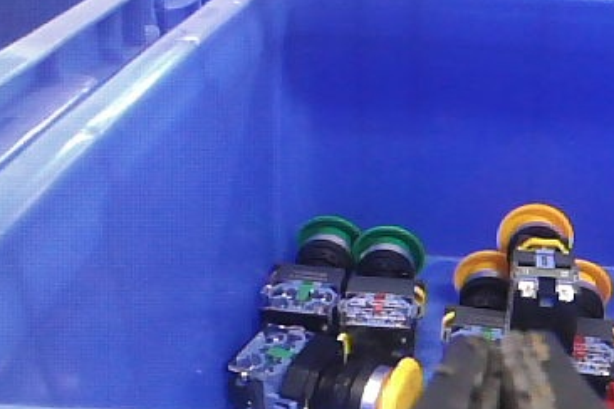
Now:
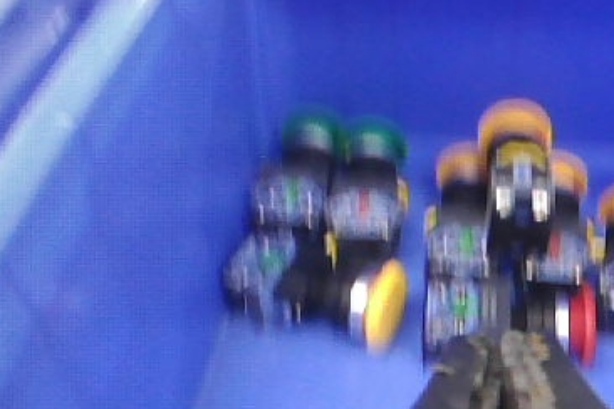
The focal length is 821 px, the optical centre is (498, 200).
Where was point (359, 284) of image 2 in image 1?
[372, 381]
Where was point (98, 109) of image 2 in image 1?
[122, 134]
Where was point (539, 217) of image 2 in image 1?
[564, 297]
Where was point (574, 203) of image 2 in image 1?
[599, 301]
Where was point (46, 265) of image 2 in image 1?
[50, 268]
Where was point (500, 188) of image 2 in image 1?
[522, 276]
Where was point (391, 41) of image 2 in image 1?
[411, 147]
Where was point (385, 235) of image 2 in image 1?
[400, 335]
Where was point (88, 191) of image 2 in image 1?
[102, 212]
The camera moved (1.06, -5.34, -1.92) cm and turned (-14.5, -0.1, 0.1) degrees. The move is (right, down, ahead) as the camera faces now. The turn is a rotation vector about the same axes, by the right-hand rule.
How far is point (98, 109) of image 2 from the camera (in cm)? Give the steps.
Match in image 1: (122, 134)
Lens distortion: small
With the camera's turn undone = (122, 134) rotated by (14.5, 0.1, -0.1) degrees = (103, -83)
Parallax in y = -83 − 109 = -192 px
Pixels from centre = -83 − 200 = -283 px
Depth = (focal length × move down − pixels from centre × move ahead) / parallax = (821 × (-5.34) − (-283) × (-1.92)) / (-192) = (-4384.14 − 543.36) / (-192) = -4927.5 / (-192) = 25.7 cm
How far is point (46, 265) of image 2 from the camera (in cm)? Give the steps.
Match in image 1: (50, 268)
Lens distortion: small
With the camera's turn undone = (50, 268) rotated by (14.5, 0.1, -0.1) degrees = (47, 60)
Parallax in y = 60 − 265 = -205 px
Pixels from centre = 60 − 200 = -140 px
Depth = (focal length × move down − pixels from centre × move ahead) / parallax = (821 × (-5.34) − (-140) × (-1.92)) / (-205) = (-4384.14 − 268.8) / (-205) = -4652.94 / (-205) = 22.7 cm
